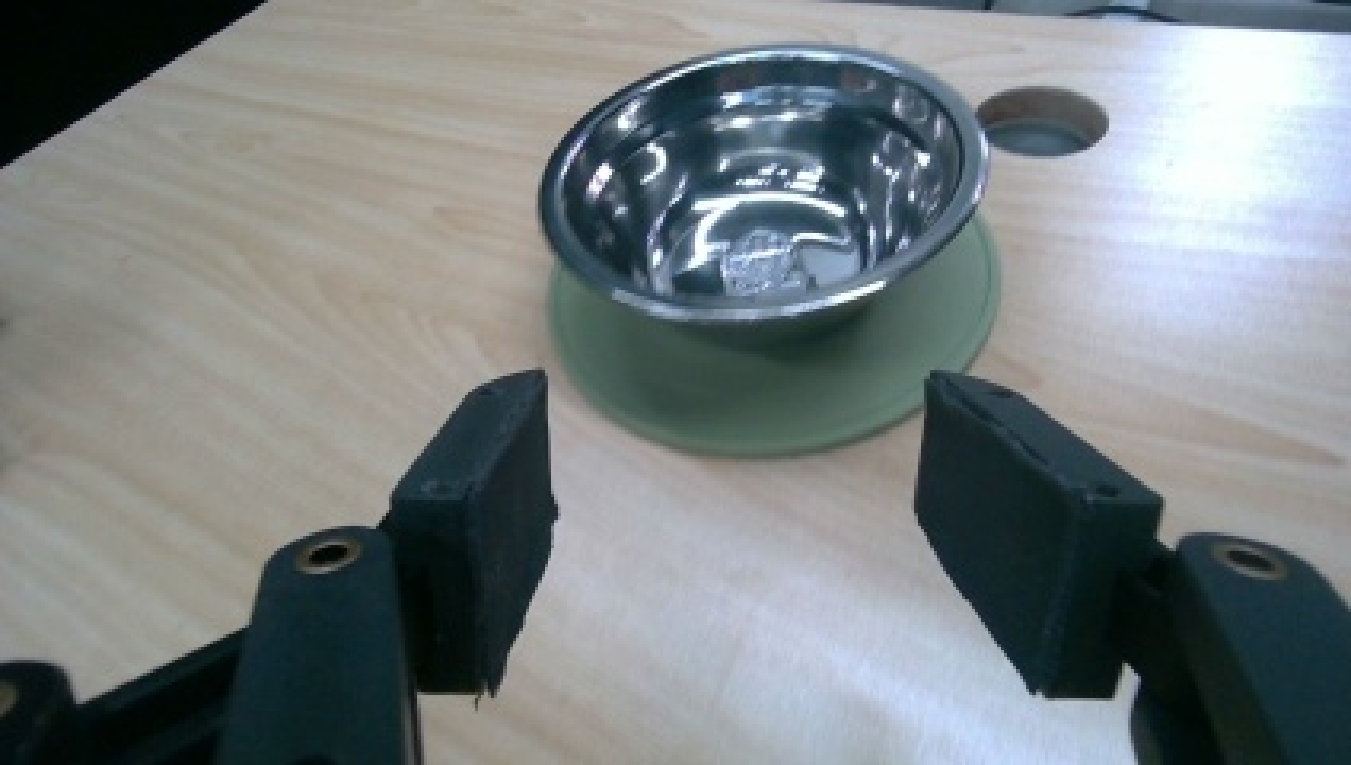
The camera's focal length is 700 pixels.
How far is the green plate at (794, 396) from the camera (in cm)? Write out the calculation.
Real size ≈ 13.8 cm
Opposite edges: (573, 373), (993, 322)
Apparent size = sqrt((993 - 573)^2 + (373 - 322)^2) = 423 px
Distance from the camera = focal length * real size / apparent size = 700 * 13.8 / 423 = 22.8 cm
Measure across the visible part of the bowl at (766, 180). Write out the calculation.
Real size ≈ 13.2 cm
Opposite edges: (548, 238), (984, 141)
Apparent size = sqrt((984 - 548)^2 + (238 - 141)^2) = 447 px
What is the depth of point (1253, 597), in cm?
5.9
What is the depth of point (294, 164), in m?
0.367
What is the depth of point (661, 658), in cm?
17.7
